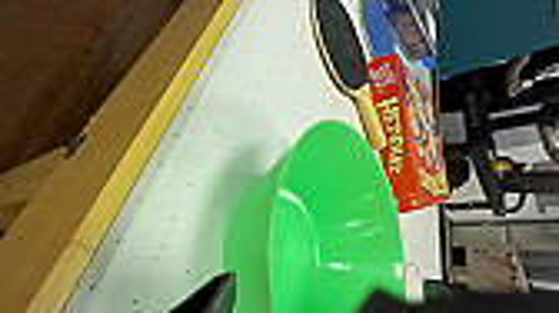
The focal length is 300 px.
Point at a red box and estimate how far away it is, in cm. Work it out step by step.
Pixel: (410, 158)
Edges: (392, 54), (422, 204)
Span in pixels = √((422 − 392)² + (204 − 54)²) = 153 px
Actual span ≈ 23.8 cm
Distance = focal length × actual span ÷ span in pixels = 300 × 23.8 ÷ 153 = 46.7 cm
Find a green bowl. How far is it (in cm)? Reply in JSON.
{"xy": [314, 241], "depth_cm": 28.9}
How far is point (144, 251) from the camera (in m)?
0.17
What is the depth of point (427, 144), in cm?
53.9
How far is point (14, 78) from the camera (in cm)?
76.0
